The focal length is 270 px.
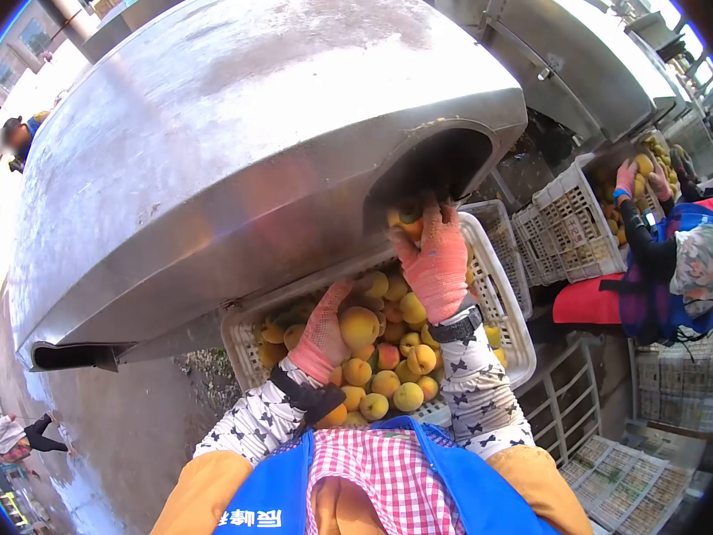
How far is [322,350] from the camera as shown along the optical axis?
0.339m

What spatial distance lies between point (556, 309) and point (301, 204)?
895 millimetres

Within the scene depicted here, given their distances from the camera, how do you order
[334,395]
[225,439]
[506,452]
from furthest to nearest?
[334,395] > [225,439] > [506,452]

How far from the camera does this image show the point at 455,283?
311 millimetres

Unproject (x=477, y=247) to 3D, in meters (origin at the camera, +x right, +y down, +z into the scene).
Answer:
(0.241, -0.040, 0.511)

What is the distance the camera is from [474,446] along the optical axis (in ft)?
0.869

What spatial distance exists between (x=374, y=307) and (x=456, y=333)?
137 mm

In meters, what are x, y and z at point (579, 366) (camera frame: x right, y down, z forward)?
(1.661, 0.721, 1.426)

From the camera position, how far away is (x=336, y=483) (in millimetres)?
179

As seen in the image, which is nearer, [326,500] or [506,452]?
[326,500]

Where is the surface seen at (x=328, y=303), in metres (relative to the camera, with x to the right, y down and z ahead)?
(-0.035, 0.046, 0.345)

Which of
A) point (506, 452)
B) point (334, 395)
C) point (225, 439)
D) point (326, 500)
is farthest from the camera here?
point (334, 395)

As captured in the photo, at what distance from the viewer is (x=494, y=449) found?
0.232 m

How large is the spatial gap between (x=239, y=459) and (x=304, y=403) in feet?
0.385

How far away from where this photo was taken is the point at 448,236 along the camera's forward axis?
303 millimetres

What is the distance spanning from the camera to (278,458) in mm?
222

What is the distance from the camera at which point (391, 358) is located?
0.569 m

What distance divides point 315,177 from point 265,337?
40.1cm

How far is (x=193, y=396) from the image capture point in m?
1.336

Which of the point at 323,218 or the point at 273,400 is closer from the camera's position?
the point at 323,218

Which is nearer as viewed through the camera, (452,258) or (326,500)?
(326,500)

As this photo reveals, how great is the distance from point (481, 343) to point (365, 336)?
0.151 metres

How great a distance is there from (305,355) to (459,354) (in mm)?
192
